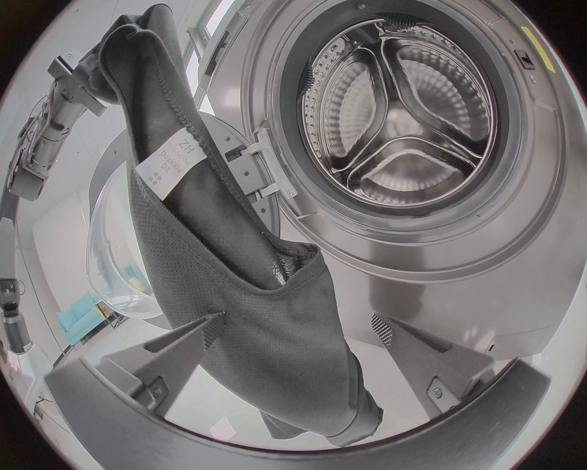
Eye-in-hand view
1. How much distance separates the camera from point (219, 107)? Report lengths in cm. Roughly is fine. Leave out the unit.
28
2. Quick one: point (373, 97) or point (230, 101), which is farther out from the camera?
point (373, 97)
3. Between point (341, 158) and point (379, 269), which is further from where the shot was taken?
point (341, 158)
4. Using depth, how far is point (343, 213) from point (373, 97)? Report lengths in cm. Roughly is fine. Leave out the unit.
36
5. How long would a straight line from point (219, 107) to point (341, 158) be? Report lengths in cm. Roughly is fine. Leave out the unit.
37
